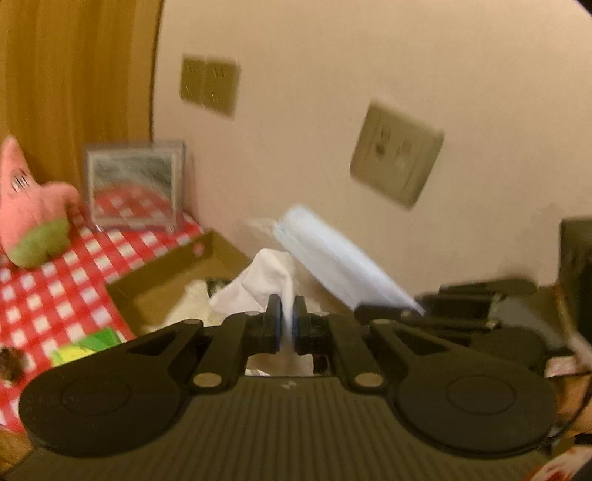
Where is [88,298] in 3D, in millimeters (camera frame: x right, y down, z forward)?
(-341, 108, 369)

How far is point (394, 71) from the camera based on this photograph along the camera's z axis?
23.4cm

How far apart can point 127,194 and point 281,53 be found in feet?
1.283

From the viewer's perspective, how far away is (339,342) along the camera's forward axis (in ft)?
0.256

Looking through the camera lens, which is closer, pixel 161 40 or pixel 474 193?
pixel 474 193

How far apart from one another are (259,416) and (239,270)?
43.0 cm

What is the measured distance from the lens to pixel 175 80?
0.472m

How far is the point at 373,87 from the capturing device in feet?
0.843

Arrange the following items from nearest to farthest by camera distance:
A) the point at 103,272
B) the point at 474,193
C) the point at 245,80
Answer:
1. the point at 474,193
2. the point at 245,80
3. the point at 103,272

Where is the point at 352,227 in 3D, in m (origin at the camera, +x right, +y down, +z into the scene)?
(0.080, -0.009, 0.346)

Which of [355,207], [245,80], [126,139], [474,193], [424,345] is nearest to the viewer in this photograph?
[424,345]

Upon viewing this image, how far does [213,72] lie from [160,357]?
1.491 ft

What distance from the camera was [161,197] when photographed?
503mm

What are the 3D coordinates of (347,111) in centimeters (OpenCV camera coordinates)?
(6.6, -14.0, 28.8)

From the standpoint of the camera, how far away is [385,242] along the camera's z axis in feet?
1.054

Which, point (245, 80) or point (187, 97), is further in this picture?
point (187, 97)

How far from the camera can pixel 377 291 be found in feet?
0.668

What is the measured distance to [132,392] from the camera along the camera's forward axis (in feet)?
0.156

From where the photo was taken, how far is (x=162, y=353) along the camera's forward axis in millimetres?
66

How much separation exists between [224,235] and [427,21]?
1.625 ft

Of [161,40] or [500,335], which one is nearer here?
[500,335]

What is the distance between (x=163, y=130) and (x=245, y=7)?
36.2cm

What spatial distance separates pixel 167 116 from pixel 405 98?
1.660ft
